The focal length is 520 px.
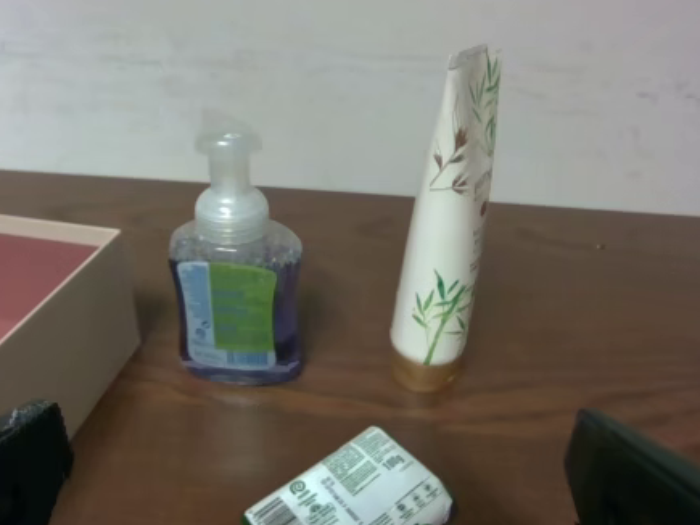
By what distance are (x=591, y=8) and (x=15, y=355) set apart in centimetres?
55.9

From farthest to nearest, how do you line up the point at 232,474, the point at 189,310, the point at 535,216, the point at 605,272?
the point at 535,216, the point at 605,272, the point at 189,310, the point at 232,474

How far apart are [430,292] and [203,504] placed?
0.546ft

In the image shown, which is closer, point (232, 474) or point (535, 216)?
point (232, 474)

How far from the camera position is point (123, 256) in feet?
1.066

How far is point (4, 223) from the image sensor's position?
32.8cm

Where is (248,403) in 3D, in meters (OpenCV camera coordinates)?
(-0.065, 0.089, 0.328)

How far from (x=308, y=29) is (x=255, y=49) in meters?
0.060

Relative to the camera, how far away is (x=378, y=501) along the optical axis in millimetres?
244

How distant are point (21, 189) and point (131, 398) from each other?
38.9 centimetres

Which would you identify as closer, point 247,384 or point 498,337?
point 247,384

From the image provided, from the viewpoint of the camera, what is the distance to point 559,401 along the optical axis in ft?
1.158

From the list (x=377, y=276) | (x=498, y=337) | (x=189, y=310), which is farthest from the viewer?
(x=377, y=276)

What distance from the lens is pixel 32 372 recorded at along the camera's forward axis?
9.88 inches

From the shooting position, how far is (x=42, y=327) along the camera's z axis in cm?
25.4

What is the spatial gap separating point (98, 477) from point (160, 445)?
0.117 feet

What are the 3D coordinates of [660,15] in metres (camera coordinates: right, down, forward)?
(0.296, -0.237, 0.517)

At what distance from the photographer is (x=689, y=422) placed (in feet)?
1.134

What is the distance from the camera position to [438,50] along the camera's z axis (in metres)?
0.535

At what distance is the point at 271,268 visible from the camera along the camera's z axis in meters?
0.294

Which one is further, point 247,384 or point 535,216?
point 535,216

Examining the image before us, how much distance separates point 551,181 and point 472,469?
403mm

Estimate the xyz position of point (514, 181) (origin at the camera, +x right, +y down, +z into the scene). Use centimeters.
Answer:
(18.5, -9.3, 60.8)
